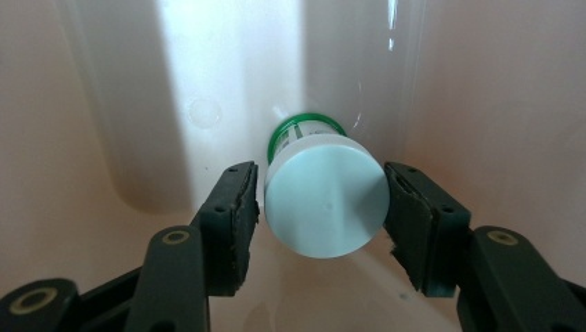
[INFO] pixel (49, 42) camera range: 4.6 inches
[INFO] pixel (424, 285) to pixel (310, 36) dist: 4.0 inches
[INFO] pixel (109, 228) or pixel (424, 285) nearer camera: Pixel (424, 285)
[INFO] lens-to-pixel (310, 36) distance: 4.9 inches
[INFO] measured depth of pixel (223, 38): 4.8 inches
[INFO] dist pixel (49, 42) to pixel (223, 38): 2.6 inches
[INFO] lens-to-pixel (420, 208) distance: 2.8 inches
